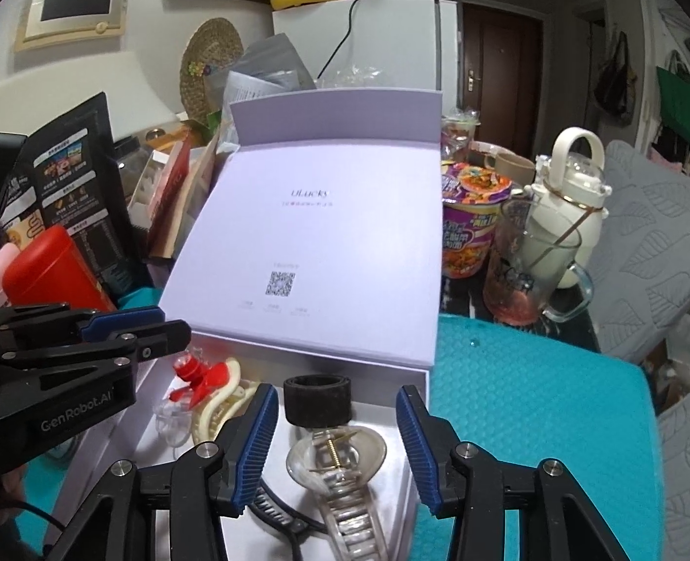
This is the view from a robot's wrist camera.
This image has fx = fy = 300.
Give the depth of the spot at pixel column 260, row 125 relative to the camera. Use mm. ~295 millimetres
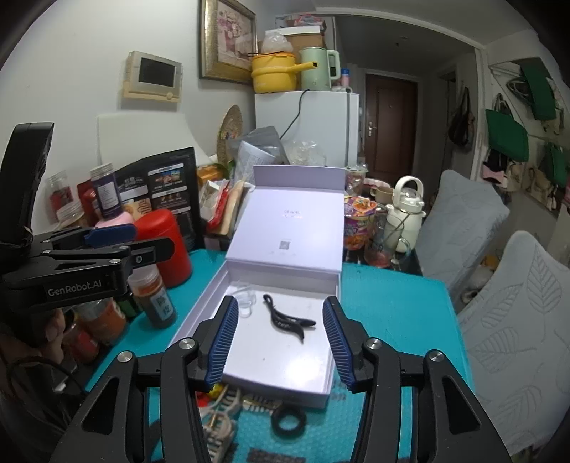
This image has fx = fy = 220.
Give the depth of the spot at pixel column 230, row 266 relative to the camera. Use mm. ~426 millimetres
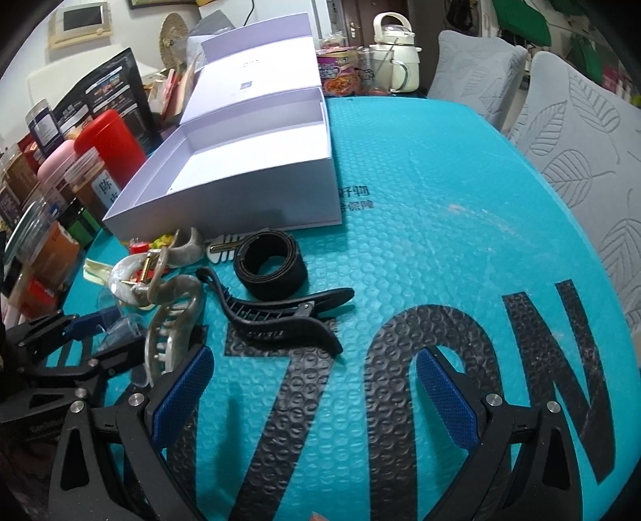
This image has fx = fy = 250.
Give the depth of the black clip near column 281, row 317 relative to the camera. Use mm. ~130 millimetres
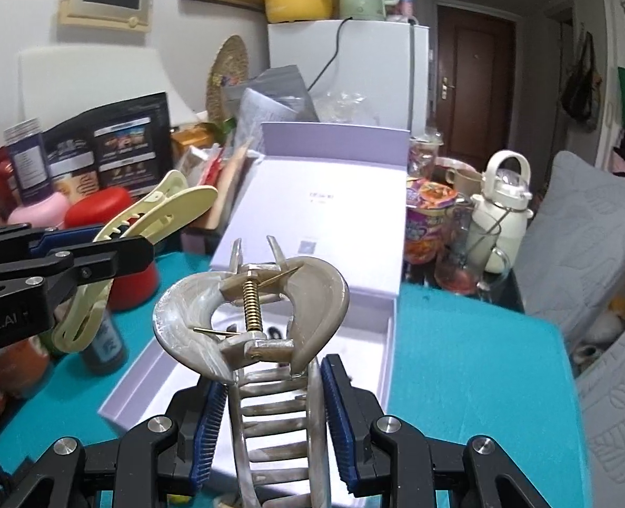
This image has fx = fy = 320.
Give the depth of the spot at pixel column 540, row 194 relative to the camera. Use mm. ~1956 millimetres
